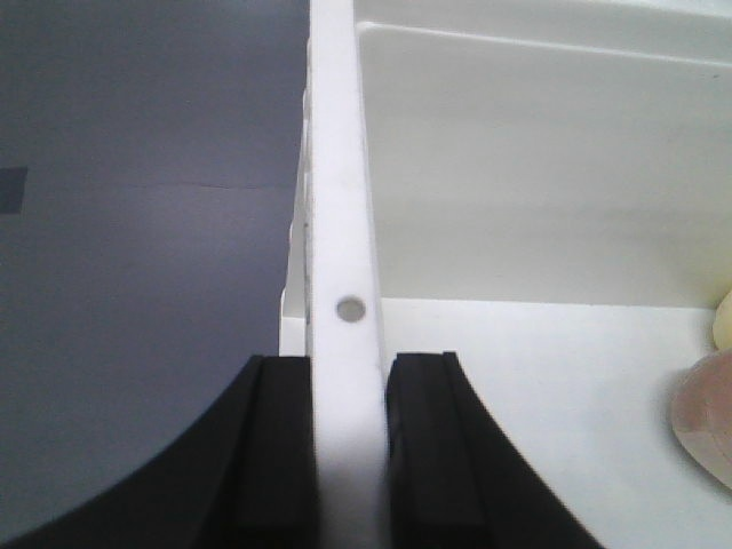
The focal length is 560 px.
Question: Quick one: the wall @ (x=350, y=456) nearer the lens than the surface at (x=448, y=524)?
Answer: no

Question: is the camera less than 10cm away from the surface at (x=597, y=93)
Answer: no

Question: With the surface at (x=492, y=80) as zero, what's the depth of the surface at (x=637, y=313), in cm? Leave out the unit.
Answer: 37.4

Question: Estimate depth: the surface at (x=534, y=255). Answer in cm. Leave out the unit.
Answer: 42.0

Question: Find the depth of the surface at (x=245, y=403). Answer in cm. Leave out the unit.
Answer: 9.3

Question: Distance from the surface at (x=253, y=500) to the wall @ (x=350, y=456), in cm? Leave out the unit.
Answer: 2.2

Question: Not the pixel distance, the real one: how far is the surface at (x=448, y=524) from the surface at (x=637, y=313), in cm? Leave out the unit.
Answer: 61.4

